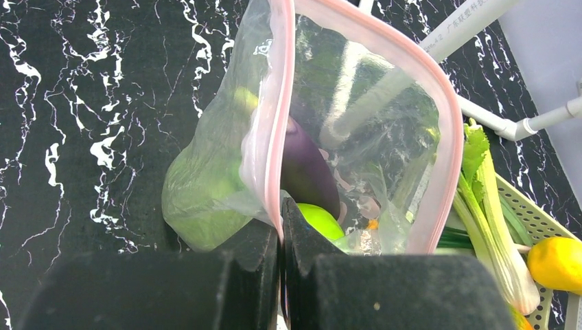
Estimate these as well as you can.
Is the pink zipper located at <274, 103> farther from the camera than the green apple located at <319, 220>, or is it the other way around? the green apple
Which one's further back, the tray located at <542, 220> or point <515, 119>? point <515, 119>
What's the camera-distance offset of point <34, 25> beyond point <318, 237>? roughly 11.4 in
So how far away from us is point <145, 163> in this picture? roughly 14.6 in
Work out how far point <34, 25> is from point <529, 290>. roughly 30.1 in
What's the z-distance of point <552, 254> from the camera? roughly 15.6 in
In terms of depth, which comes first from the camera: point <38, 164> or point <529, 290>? point <38, 164>
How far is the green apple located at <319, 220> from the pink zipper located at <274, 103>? roughly 5.2 in
